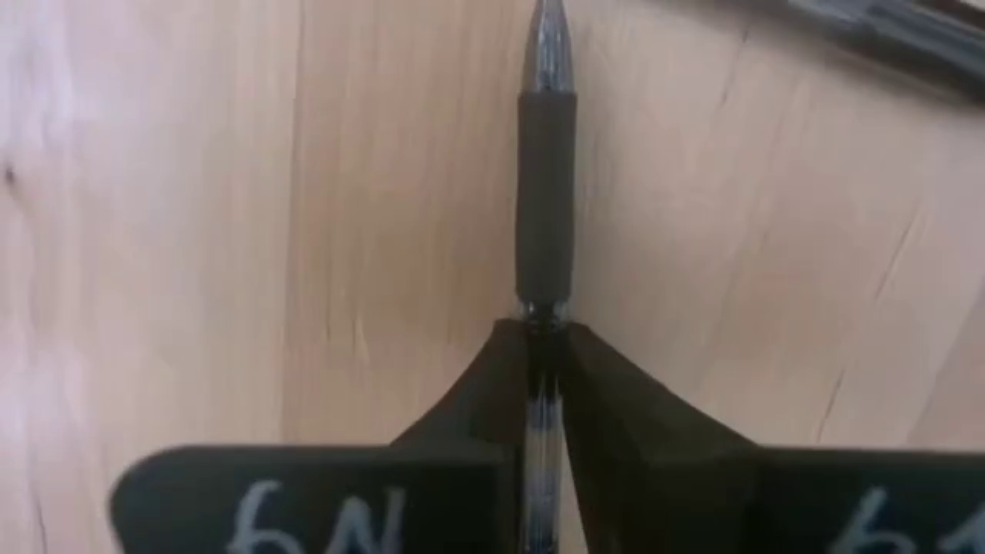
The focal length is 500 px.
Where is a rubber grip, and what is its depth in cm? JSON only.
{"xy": [548, 108], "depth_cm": 7.8}
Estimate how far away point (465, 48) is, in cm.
8.1
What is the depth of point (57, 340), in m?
0.103
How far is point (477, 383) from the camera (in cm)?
7.5
